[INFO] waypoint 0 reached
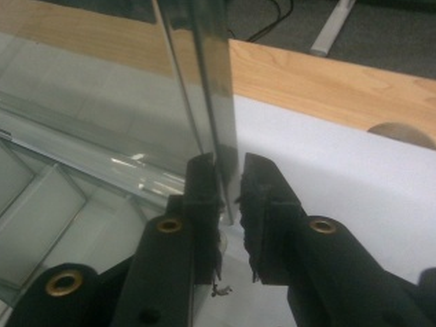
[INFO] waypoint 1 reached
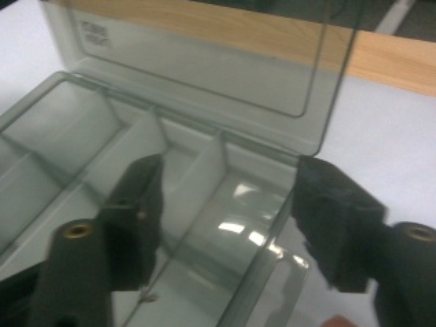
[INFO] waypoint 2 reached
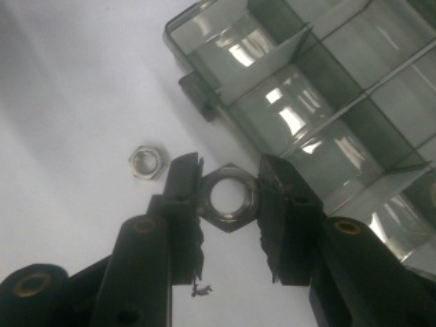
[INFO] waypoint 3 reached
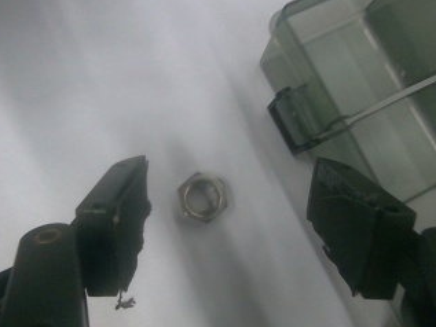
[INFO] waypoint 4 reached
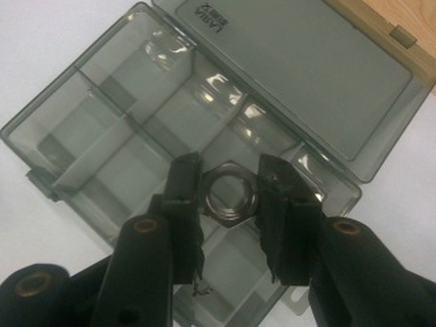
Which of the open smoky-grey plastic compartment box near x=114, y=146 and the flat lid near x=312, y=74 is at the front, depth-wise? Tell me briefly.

Going with the open smoky-grey plastic compartment box.

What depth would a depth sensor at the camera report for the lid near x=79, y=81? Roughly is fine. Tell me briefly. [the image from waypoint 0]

112 mm, roughly.

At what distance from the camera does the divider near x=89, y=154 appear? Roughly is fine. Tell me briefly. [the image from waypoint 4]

The depth is 186 mm.

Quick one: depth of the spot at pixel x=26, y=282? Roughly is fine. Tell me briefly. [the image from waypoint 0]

160 mm from the camera.

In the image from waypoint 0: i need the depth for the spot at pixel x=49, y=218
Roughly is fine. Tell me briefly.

Estimated at 162 mm.

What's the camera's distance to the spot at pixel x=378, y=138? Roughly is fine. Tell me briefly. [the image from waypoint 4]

About 237 mm from the camera.

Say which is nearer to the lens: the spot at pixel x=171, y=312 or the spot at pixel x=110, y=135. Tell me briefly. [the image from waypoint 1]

The spot at pixel x=171, y=312 is the nearer one.

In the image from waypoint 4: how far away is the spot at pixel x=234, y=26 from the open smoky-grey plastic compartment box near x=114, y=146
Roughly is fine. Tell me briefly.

Looks like 133 mm.

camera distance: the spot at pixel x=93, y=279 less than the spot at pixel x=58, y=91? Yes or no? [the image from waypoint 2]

Yes

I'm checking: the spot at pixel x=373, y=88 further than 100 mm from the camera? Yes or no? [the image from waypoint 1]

Yes

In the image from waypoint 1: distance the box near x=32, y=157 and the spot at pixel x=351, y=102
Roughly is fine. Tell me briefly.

About 218 mm.

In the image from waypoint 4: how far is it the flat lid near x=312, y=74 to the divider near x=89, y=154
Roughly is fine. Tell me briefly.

~180 mm

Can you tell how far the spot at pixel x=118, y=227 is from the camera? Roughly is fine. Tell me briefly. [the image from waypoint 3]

The depth is 70 mm.

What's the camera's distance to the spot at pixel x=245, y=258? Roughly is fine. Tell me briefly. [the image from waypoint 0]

163 mm from the camera.

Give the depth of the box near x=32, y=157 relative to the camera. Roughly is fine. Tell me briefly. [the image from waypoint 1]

Estimated at 173 mm.

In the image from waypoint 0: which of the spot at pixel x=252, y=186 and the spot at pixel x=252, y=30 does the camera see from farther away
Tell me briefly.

The spot at pixel x=252, y=30 is deeper.

